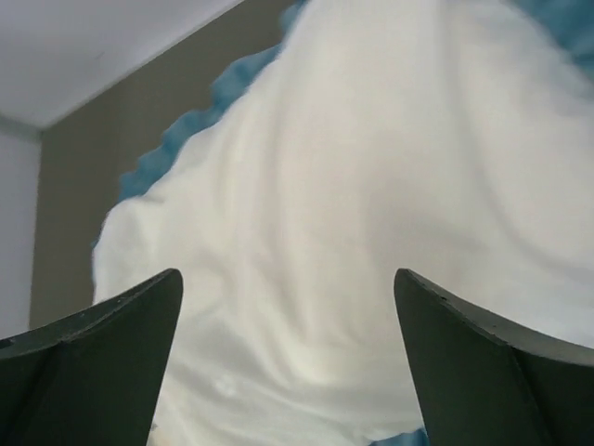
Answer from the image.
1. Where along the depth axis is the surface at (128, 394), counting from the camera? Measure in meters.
Looks like 0.10 meters.
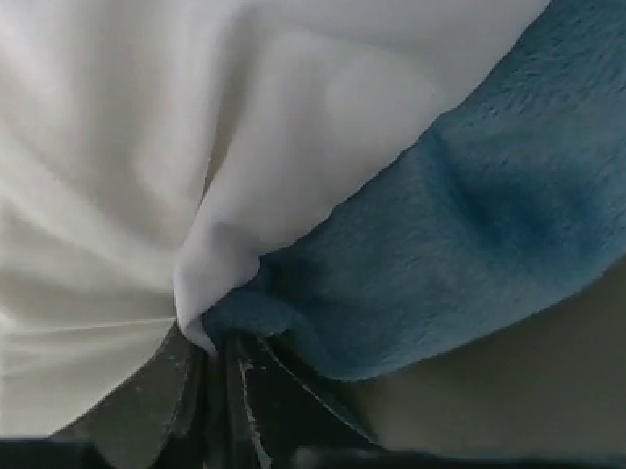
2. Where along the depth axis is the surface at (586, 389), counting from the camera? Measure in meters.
Looks like 0.12 meters.
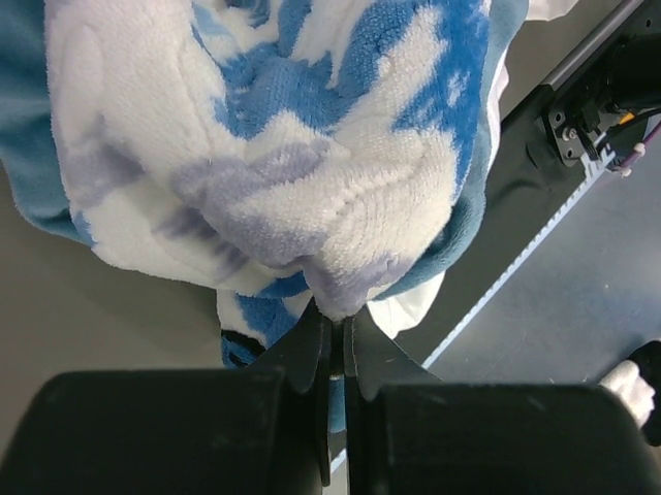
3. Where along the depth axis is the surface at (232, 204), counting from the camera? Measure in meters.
Looks like 0.10 meters.
